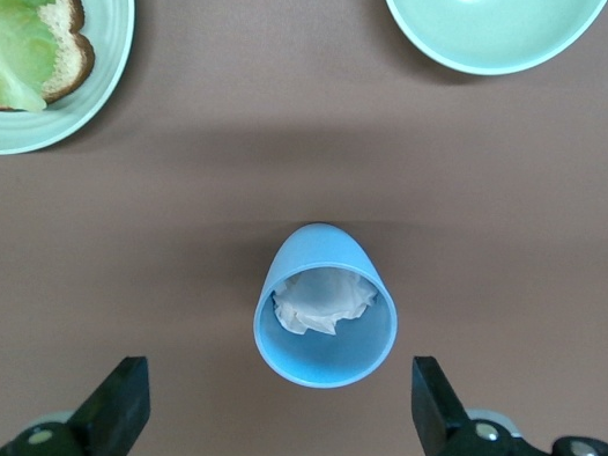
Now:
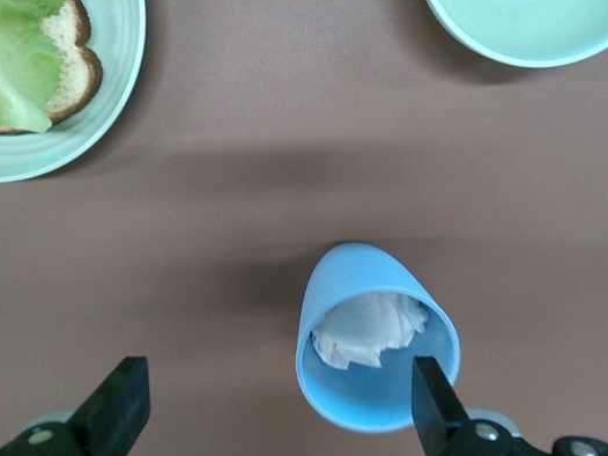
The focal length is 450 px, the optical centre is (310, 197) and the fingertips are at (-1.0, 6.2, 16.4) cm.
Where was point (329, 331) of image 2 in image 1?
[290, 301]
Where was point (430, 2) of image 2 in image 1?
[390, 10]
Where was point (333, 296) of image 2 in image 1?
[292, 269]
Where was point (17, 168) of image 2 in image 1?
[15, 142]
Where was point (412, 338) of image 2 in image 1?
[363, 311]
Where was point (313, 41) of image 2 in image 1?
[290, 37]
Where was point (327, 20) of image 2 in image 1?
[303, 18]
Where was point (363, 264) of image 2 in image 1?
[324, 243]
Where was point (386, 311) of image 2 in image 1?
[341, 286]
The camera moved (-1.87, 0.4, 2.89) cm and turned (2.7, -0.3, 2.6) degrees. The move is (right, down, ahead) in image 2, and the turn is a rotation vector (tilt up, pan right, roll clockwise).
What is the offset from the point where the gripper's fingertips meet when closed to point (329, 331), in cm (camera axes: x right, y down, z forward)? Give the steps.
In image 1: (290, 301)
Lens distortion: small
Without the rotation = (290, 301) rotated by (-2.7, 0.3, -2.6) degrees = (297, 324)
Parallax in x = 297 - 329 = -32 px
Pixels from centre = 297 - 310 = -13 px
Depth = (focal length × move right - pixels from centre × move ahead) / parallax = (450 × (-1.87) - (-13) × 2.89) / (-32) = (-841.5 - (-37.57)) / (-32) = -803.93 / (-32) = 25.1 cm
Right of the camera = (x - centre x) × depth / focal length = (329 - 310) × 25.1 / 450 = 1.1 cm
Down from the camera = (y - centre y) × depth / focal length = (331 - 197) × 25.1 / 450 = 7.5 cm
From the fingertips = (right, down, depth) - fingertips = (1.1, 7.5, 25.1) - (-1.0, 6.2, 16.4) = (2.1, 1.3, 8.7) cm
Between the fingers? no
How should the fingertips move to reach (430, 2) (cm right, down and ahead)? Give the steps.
In image 1: (390, 10)
Lens distortion: small
Without the rotation = (390, 10) rotated by (-2.7, 0.3, -2.6) degrees = (383, 31)
Parallax in x = 383 - 430 = -47 px
Pixels from centre = 383 - 310 = 73 px
Depth = (focal length × move right - pixels from centre × move ahead) / parallax = (450 × (-1.87) - 73 × 2.89) / (-47) = (-841.5 - 210.97) / (-47) = -1052.47 / (-47) = 22.4 cm
Right of the camera = (x - centre x) × depth / focal length = (430 - 310) × 22.4 / 450 = 6.0 cm
Down from the camera = (y - centre y) × depth / focal length = (2 - 197) × 22.4 / 450 = -9.7 cm
From the fingertips = (right, down, depth) - fingertips = (6.0, -9.7, 22.4) - (-1.0, 6.2, 16.4) = (7.0, -15.9, 6.0) cm
Between the fingers? no
